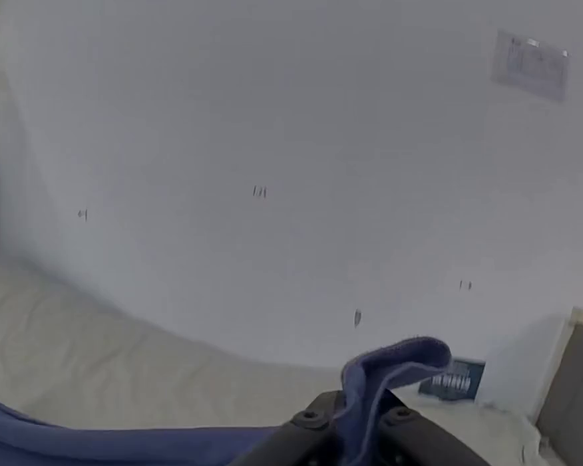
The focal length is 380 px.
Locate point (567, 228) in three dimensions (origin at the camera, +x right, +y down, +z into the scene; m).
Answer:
(0.761, -0.012, 0.860)

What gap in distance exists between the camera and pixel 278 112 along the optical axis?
3.338ft

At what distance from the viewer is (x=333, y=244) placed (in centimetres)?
102.5

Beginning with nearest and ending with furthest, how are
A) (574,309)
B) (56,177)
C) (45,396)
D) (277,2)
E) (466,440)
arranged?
(45,396) → (466,440) → (574,309) → (277,2) → (56,177)

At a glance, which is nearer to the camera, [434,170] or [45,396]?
[45,396]

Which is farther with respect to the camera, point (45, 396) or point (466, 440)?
point (466, 440)

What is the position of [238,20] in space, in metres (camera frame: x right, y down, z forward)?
(-0.178, -0.625, 1.011)

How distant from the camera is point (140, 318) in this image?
1194 millimetres

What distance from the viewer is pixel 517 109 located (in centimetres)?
85.8

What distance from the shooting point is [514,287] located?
0.916 metres

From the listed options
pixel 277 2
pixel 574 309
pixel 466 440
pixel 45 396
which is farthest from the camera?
pixel 277 2

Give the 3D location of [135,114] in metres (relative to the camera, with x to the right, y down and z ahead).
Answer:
(-0.512, -0.374, 1.129)

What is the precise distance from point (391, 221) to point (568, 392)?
654 millimetres

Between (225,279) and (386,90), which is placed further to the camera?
(225,279)

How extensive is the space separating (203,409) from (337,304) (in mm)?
463

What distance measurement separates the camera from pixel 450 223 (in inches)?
37.12

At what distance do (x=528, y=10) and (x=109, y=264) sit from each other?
1.535 metres

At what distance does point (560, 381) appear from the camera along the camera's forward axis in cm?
76.1

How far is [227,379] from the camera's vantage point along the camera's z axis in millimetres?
925

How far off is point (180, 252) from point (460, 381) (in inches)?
36.24

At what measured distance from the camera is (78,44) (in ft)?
3.819

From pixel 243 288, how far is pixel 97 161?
665 millimetres

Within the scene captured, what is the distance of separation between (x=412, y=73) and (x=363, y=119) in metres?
0.185
